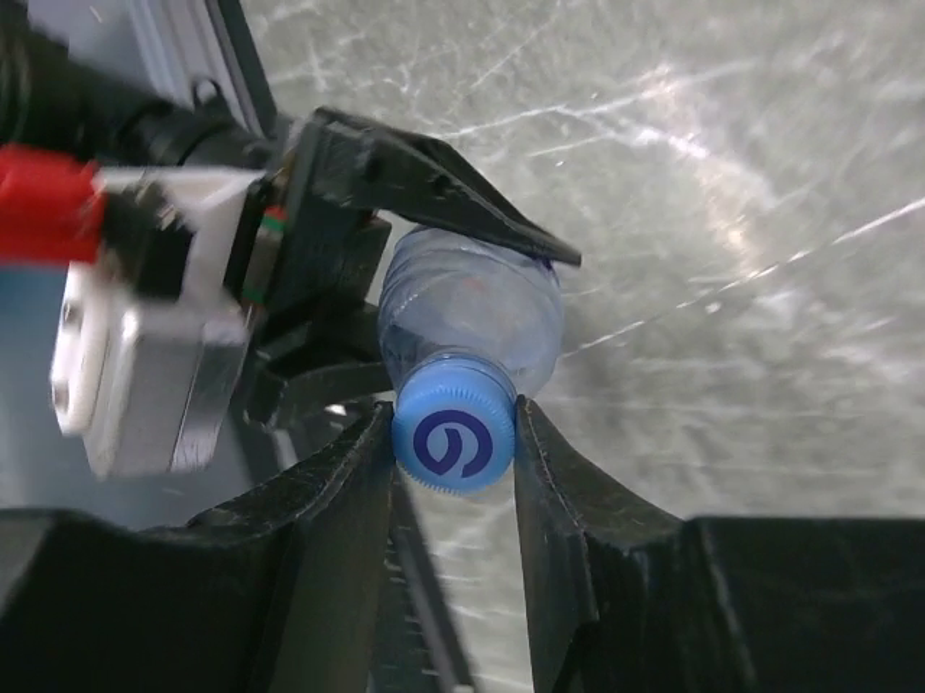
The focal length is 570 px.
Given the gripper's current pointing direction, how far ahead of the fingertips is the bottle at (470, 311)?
~4.1 centimetres

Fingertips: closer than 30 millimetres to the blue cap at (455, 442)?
Yes

